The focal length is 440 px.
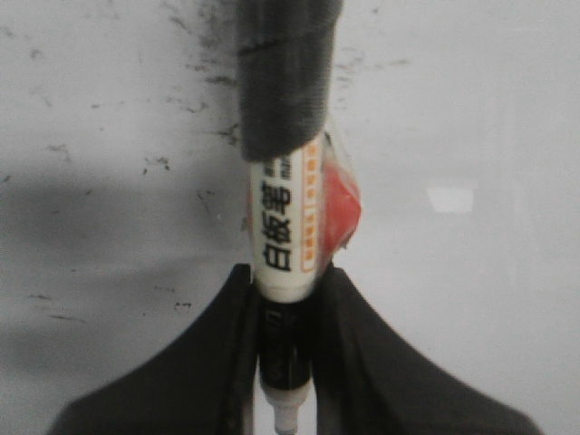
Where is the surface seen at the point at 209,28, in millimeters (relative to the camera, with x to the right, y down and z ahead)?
(-21, -43, 114)

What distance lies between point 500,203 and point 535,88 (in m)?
0.042

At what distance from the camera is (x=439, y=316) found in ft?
0.622

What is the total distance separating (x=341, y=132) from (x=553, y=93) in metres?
0.062

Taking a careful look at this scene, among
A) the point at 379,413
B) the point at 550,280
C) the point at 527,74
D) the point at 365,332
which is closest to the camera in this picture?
the point at 379,413

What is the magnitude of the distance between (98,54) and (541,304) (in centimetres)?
18.8

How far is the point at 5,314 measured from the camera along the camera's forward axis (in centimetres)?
18.1

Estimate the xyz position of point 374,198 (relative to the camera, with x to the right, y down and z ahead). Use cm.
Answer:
(2.8, 0.0, 15.1)

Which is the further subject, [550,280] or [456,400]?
[550,280]

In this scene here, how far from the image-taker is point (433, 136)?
13.7 centimetres

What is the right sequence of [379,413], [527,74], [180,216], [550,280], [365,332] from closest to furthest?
[379,413], [365,332], [527,74], [180,216], [550,280]

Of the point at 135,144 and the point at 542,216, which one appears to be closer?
the point at 135,144

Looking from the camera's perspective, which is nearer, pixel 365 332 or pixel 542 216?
pixel 365 332

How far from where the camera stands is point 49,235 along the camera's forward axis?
15.2 centimetres

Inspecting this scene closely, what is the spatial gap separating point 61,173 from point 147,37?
0.172ft

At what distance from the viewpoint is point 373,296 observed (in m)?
0.181

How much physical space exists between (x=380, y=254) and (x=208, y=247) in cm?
6.3

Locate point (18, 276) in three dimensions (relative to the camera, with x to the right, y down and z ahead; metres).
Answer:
(-0.101, 0.029, 0.166)

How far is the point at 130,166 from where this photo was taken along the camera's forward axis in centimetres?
13.7

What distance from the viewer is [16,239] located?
15.3cm

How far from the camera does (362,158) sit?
140 millimetres

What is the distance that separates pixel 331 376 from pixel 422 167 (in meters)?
0.079

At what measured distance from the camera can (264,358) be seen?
4.51 inches
